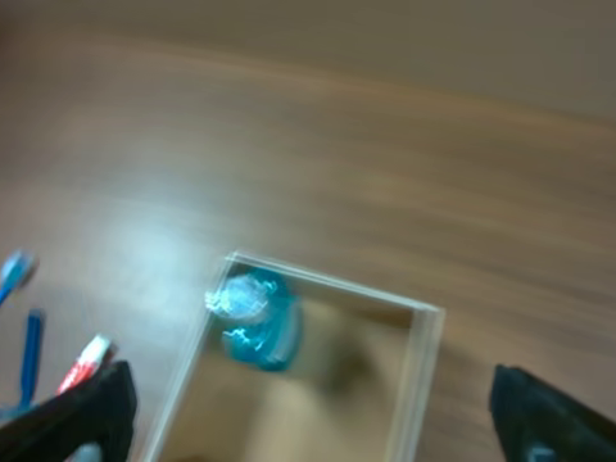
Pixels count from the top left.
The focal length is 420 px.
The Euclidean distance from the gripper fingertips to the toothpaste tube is 426 mm.
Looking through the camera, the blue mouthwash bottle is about 333 mm away.
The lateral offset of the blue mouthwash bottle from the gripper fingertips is 56 mm left.
